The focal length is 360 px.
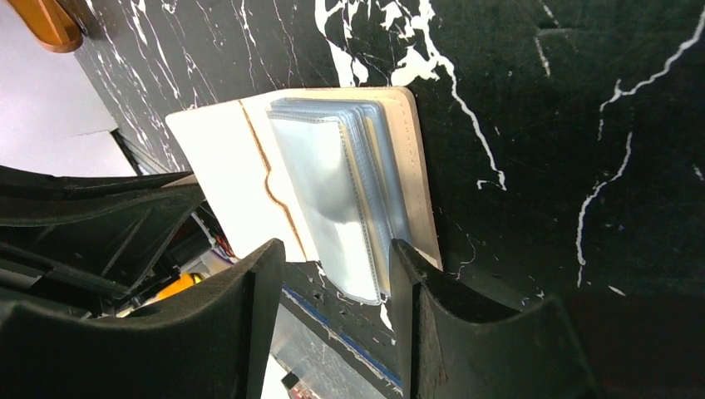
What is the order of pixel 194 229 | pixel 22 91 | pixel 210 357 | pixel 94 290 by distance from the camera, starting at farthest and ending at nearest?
pixel 22 91 → pixel 194 229 → pixel 94 290 → pixel 210 357

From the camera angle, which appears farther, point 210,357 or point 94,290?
point 94,290

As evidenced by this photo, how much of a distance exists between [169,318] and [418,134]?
0.09m

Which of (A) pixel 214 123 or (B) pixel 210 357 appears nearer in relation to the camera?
(B) pixel 210 357

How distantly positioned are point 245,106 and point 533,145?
0.14 metres

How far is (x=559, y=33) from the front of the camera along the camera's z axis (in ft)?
0.26

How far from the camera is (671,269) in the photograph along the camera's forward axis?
91 mm

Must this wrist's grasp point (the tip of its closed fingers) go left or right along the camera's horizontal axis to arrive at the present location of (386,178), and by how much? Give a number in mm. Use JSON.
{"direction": "right", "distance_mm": 20}

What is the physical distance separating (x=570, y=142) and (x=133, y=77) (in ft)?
1.29

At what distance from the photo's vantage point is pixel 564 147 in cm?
9.3

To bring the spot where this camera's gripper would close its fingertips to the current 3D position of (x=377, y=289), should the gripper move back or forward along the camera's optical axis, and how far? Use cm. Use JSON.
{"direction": "forward", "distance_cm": 2.1}

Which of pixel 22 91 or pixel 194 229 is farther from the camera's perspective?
pixel 22 91

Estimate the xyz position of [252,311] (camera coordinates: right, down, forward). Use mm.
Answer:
(-27, 29, 97)

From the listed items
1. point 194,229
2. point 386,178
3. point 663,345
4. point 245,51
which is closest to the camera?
point 663,345

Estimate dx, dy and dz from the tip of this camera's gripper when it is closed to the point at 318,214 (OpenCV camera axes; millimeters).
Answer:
(-8, -12, 15)

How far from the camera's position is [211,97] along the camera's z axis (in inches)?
9.43

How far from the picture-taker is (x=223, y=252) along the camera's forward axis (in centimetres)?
50.1

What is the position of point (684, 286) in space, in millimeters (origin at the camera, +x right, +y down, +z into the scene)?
(84, 21, 90)

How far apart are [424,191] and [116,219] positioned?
0.608 feet

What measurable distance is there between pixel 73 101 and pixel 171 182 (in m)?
0.48

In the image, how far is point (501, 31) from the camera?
0.09 m

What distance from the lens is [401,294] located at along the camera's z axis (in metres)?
0.11

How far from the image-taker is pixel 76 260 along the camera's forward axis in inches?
7.91

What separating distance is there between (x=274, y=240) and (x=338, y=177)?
3.5 cm

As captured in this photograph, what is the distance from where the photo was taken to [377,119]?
12.5 centimetres

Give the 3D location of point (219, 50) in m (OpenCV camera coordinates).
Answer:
(-0.074, -0.084, 0.197)

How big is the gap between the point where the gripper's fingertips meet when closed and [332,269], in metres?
0.04
